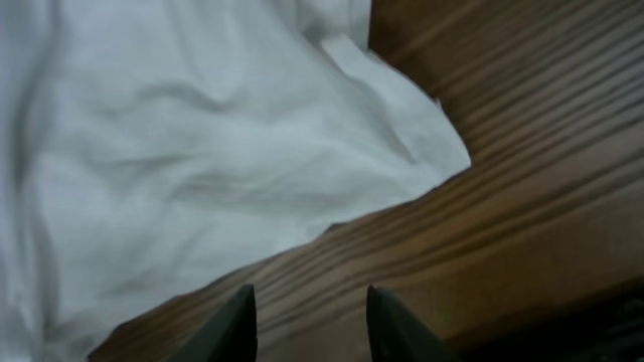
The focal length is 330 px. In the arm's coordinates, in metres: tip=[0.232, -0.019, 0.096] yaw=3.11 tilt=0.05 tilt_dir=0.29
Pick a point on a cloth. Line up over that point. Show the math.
Cloth: pixel (213, 130)
Going straight down, the gripper lands at: (329, 155)
Gap right in the image ≈ -0.071 m
Gap up in the image ≈ 0.015 m
Image right, in the arm's axes = (cos(yaw), sin(yaw)) = (cos(3.11), sin(3.11)) = (-1.000, 0.032)
Image up, in the arm's axes = (-sin(yaw), cos(yaw)) = (-0.032, -1.000)
Move = gap right * image right + gap up * image up = -0.071 * (-1.000, 0.032) + 0.015 * (-0.032, -1.000) = (0.071, -0.017) m
Goal = tip + move = (0.232, -0.019) + (0.071, -0.017) = (0.303, -0.036) m
Length of the move = sqrt(0.071^2 + (-0.017)^2) = 0.073 m
Lined up already (within 0.02 m)? 0.073 >= 0.02, so no
